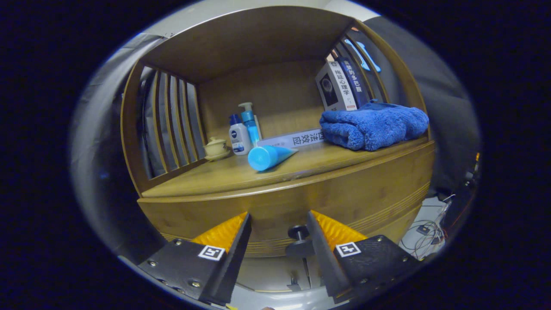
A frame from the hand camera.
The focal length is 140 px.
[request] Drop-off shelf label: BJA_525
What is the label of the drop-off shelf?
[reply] BJA_525
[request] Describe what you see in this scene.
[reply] A wide, round fisheye view shows a wooden cabinet with an open shelf and slatted sides. On the shelf are a few bottles and tubes, a small pale pot, some books or boxes and a blue cloth. Two black gripper fingers with orange pads and square markers reach in from the bottom.
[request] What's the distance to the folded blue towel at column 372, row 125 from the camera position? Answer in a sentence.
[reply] The camera sees the folded blue towel at column 372, row 125 at a depth of 140mm.
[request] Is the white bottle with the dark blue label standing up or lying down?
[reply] Standing up
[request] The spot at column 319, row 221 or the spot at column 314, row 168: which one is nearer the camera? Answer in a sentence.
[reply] Weighing the spot at column 319, row 221 against the spot at column 314, row 168 for camera distance, the nearer is the spot at column 319, row 221.
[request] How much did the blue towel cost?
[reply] I can't tell the towel's price from a photo.
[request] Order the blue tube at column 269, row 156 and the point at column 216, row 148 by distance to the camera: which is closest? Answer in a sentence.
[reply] The blue tube at column 269, row 156 and the point at column 216, row 148 differ in depth, and the closer of them is the blue tube.
